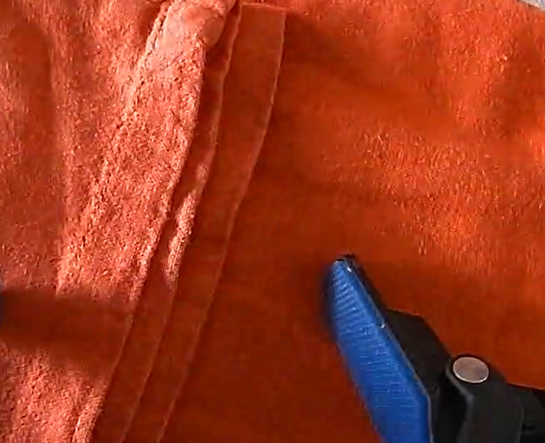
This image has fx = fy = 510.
**Question:** Is the spot at pixel [190, 105] out past 20 centimeters from the camera?
**Answer:** no

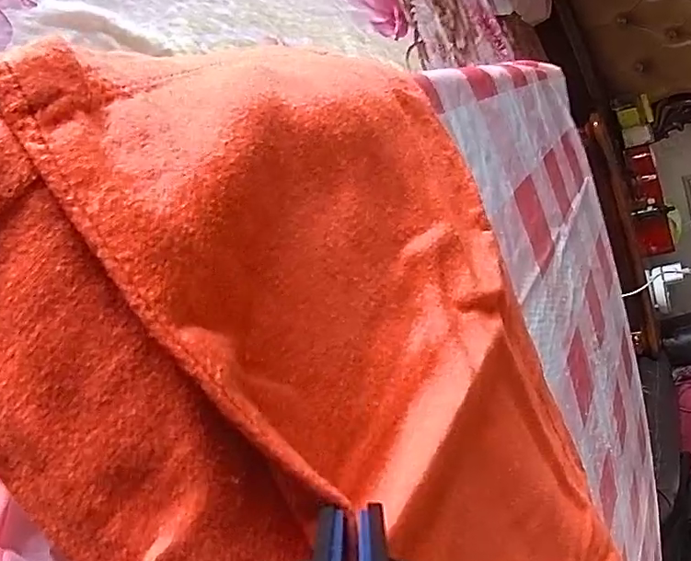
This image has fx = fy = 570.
**Question:** Is the spot at pixel [42, 85] out past 5.7 centimeters from the camera?
**Answer:** yes

